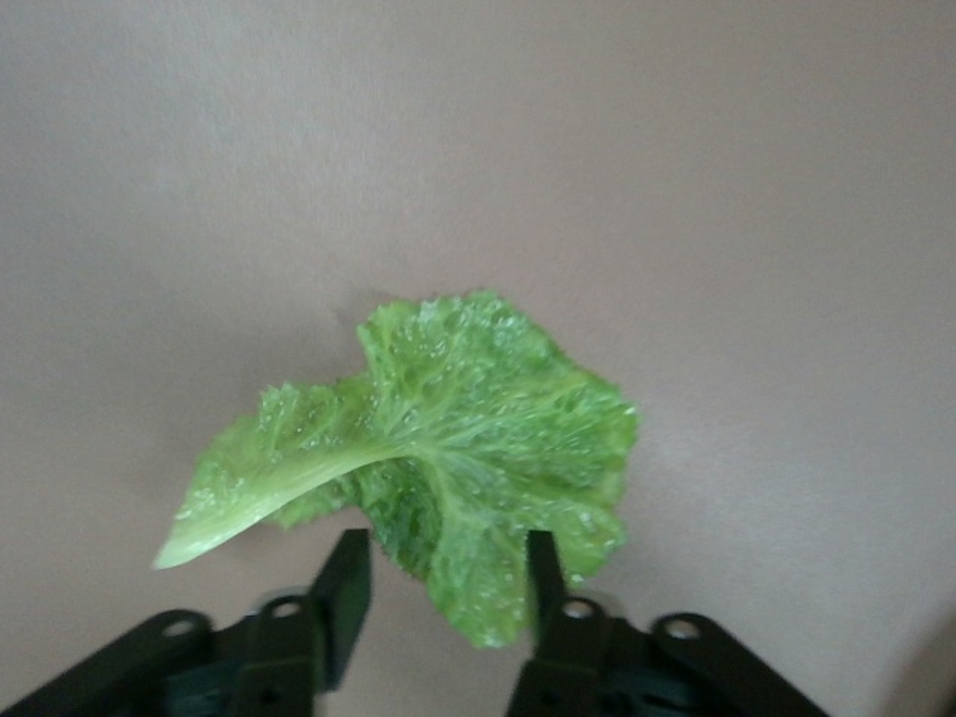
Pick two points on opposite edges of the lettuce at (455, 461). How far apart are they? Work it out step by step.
Physical size ≈ 14.2 cm
Endpoints: (259, 413), (618, 501)
Apparent size = √((618 - 259)² + (501 - 413)²) = 370 px
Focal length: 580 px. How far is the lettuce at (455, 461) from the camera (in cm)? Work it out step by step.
Distance = focal length × physical size / apparent size = 580 × 14.2 / 370 = 22.3 cm
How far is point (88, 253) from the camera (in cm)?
21.0
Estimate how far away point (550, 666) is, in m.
0.09
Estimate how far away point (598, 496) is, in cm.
23.1
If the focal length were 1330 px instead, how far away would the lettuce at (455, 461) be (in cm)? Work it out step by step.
Distance = focal length × physical size / apparent size = 1330 × 14.2 / 370 = 51.0 cm
